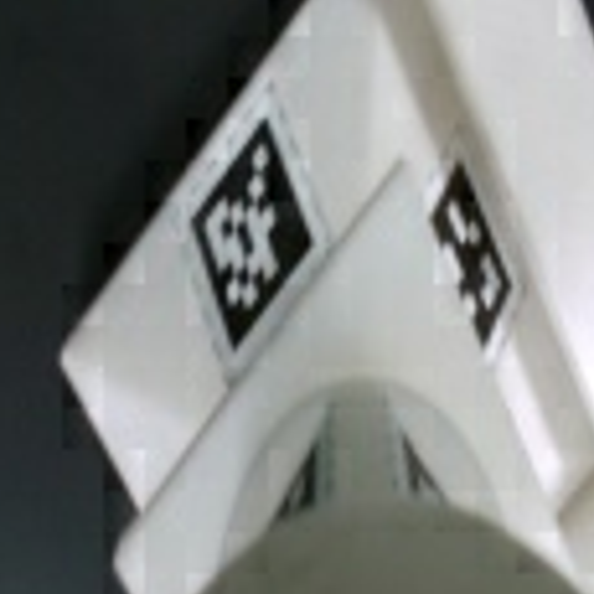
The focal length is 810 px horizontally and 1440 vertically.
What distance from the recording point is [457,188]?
0.171 meters

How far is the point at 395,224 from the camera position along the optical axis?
12.2cm

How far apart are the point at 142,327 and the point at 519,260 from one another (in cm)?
8.1

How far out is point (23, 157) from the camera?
183 mm

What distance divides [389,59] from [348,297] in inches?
1.98

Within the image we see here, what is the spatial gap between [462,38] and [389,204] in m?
0.038

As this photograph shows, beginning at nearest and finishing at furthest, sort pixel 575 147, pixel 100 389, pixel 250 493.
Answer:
1. pixel 250 493
2. pixel 575 147
3. pixel 100 389

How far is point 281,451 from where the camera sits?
0.405 ft

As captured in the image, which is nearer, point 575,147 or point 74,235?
point 575,147

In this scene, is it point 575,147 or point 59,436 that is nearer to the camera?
point 575,147

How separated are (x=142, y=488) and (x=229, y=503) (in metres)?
0.058

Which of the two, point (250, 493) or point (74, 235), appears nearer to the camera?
point (250, 493)

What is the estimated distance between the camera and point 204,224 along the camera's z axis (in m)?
0.171

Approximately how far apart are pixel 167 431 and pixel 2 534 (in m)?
0.052

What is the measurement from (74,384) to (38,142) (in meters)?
0.031

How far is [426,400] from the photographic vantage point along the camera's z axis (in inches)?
4.92

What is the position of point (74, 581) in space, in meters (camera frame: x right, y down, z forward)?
(-0.054, 0.039, 0.197)

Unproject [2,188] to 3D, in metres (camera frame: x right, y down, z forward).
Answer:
(-0.065, -0.013, 0.184)

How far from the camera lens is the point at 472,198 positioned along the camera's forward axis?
0.172 m

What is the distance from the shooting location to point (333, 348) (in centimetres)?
12.4

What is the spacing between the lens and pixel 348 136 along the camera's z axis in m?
0.163

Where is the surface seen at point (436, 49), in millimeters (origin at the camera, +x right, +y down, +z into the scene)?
(29, -29, 170)

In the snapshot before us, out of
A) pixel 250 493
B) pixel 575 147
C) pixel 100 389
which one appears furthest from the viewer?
pixel 100 389
